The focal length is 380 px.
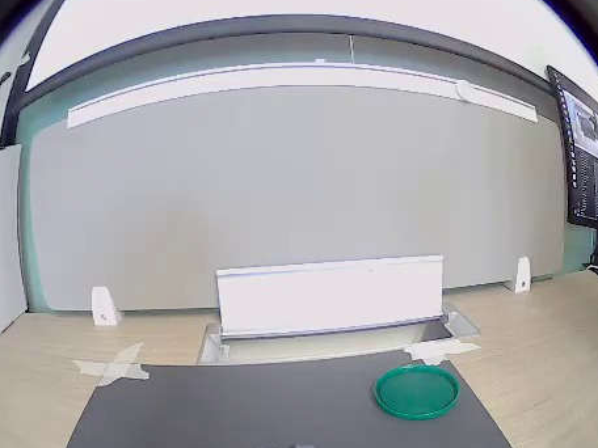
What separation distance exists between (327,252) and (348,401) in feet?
0.741

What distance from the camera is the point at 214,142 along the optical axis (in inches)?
17.90

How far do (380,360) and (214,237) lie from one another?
260mm

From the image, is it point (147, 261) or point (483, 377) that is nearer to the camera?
point (483, 377)

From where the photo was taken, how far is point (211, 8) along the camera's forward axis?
40.8 cm

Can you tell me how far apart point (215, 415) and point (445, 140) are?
1.482ft

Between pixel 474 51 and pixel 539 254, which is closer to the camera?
pixel 474 51

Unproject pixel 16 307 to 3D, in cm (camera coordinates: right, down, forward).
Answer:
(-55.3, 13.6, 46.4)

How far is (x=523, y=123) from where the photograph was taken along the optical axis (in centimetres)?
47.9

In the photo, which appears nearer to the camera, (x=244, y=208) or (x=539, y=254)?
(x=244, y=208)

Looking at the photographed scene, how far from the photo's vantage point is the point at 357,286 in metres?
0.489

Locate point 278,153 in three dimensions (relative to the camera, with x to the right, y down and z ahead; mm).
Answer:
(-25, -90, 465)

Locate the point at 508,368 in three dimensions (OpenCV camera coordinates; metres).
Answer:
(0.236, 0.153, 0.315)

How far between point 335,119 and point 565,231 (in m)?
0.558

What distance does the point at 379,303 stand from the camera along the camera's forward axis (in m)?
0.492

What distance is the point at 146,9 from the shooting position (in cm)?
39.5

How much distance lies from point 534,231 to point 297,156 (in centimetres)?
43.3

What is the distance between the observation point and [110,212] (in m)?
0.459

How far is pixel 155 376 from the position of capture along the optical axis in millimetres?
349

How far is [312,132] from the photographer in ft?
1.520

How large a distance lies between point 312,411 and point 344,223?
261 mm

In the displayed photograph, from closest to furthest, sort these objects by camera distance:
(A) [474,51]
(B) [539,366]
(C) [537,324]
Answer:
(B) [539,366] < (C) [537,324] < (A) [474,51]

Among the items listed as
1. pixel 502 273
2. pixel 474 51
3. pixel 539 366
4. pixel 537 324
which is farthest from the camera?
pixel 502 273
